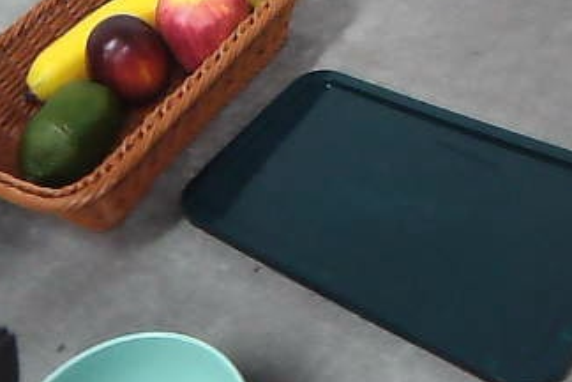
[request] If the gripper moves 30 inches in the direction it points, is it still short of the avocado seen at 69,135, or not? Write 1 for yes and 0 for no.
[reply] 0
[request] For the next grasp on the avocado seen at 69,135, shift left or shift right?
[reply] left
[request] Could you tell me how far to the left or right the dark tray seen at 484,241 is from the fingers (inches)? Roughly is fine. Leave out the unit. Use signs: + is right.
[reply] +4
